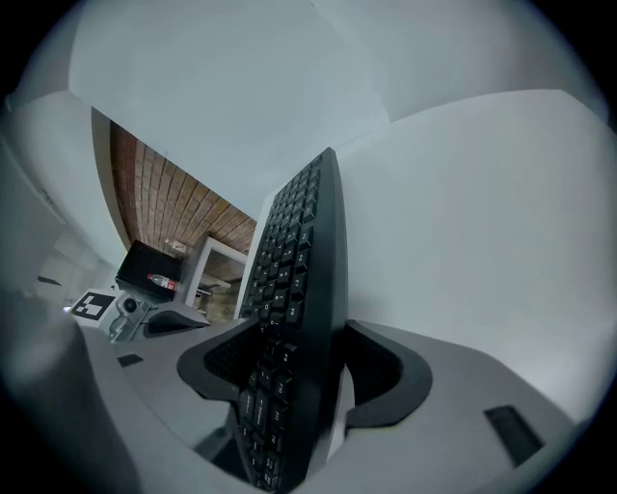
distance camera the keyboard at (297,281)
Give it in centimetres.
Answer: 11.0 centimetres
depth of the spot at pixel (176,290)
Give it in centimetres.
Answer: 79.0 centimetres
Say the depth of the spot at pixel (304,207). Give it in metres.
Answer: 0.143 metres
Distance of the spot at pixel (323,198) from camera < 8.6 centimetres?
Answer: no
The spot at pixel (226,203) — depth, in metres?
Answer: 0.616 metres
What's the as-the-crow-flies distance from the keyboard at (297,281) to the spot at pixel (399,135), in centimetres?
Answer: 22.9 centimetres
